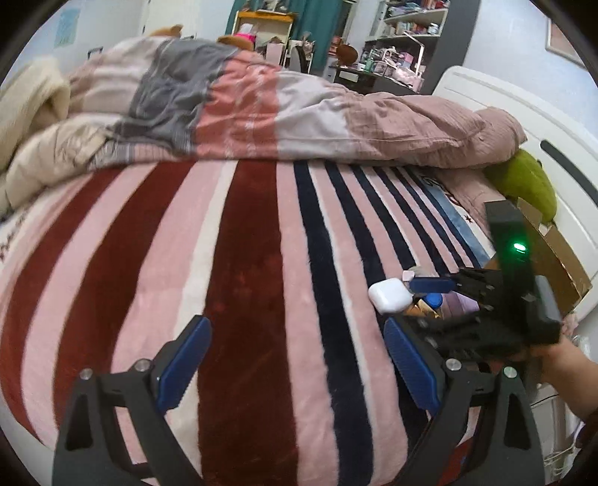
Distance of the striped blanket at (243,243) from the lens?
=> 0.255 m
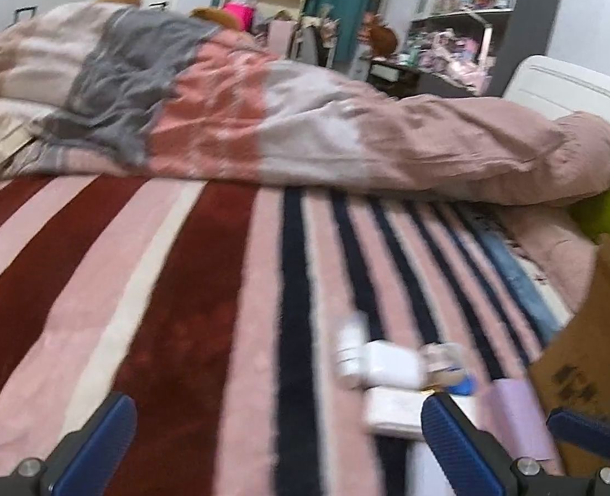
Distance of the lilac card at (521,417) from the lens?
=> 0.210 m
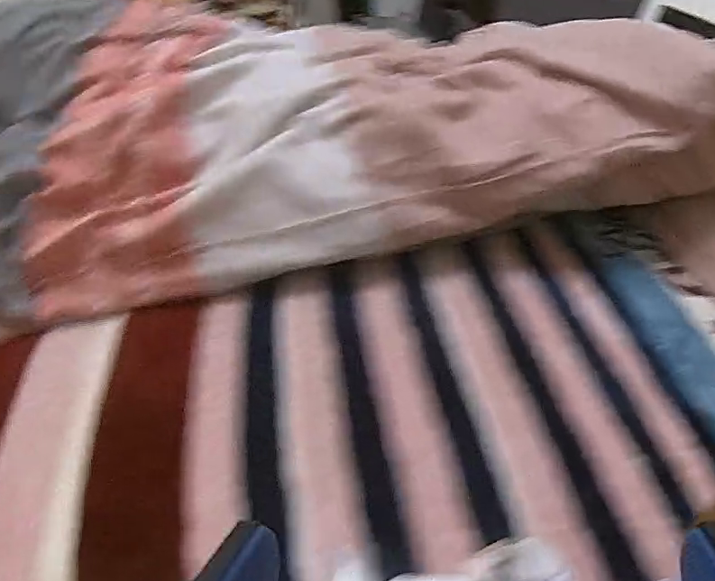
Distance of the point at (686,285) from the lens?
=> 0.543 m
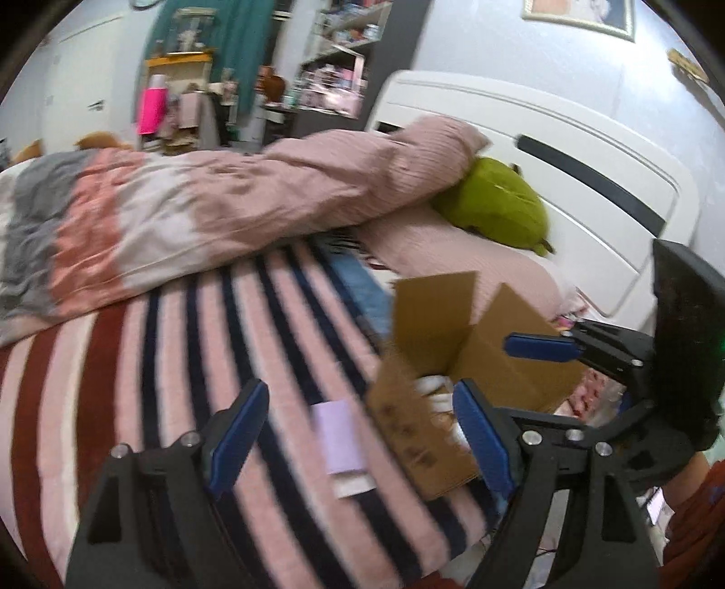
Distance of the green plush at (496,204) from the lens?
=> 0.596 m
